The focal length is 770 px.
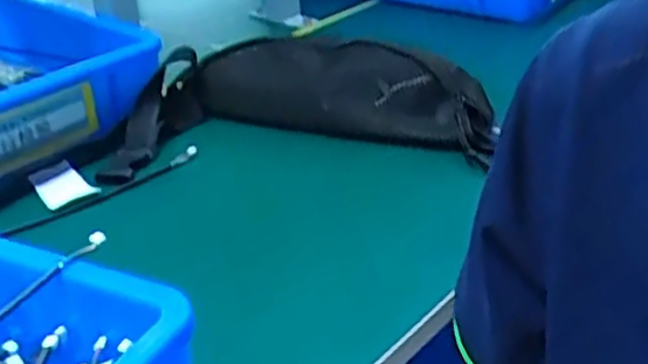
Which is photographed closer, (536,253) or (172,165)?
(536,253)

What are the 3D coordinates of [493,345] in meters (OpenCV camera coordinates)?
(0.083, 0.081, 0.379)

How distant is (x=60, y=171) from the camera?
622 millimetres

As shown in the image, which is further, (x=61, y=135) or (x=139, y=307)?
(x=61, y=135)

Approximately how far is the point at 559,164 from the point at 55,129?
450 mm

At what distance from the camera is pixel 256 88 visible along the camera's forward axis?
2.155 feet

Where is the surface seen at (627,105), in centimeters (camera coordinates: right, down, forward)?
(11.6, -2.9, 29.4)

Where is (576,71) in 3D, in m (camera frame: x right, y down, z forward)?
(0.102, -0.044, 0.311)

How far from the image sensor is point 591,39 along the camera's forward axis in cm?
31.0

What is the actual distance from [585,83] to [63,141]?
1.517ft

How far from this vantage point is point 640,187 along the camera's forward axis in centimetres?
28.9

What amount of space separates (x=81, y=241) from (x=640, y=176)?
0.452 m

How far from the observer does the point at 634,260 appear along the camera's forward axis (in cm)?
29.0

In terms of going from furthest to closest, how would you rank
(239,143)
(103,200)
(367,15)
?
(367,15) > (239,143) > (103,200)

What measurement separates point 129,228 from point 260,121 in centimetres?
14.0

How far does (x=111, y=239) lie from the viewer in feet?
2.088

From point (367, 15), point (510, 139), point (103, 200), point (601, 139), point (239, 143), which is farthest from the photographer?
point (367, 15)

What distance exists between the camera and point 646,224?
0.287m

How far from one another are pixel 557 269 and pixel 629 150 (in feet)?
0.192

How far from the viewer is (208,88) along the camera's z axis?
65.2cm

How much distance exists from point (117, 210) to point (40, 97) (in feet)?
0.358

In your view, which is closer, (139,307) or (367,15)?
(139,307)

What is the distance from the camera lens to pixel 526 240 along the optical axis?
33.3cm
